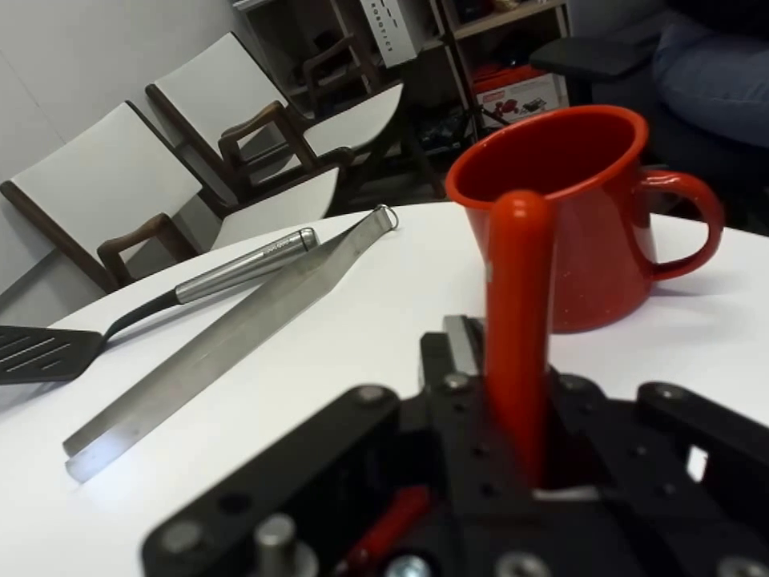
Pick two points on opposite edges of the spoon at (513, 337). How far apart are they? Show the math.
True size ≈ 1.2 cm
Edge pixels: (486, 336), (547, 339)
Size in pixels = √((547 − 486)² + (339 − 336)²) = 61 px
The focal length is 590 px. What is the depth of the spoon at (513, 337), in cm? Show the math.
Distance from the camera = focal length × true size / size in pixels = 590 × 1.2 / 61 = 11.6 cm
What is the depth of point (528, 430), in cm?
12.0
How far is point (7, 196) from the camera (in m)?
1.387
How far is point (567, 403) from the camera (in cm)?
12.1
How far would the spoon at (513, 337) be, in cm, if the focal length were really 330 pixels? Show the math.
Distance from the camera = focal length × true size / size in pixels = 330 × 1.2 / 61 = 6.5 cm
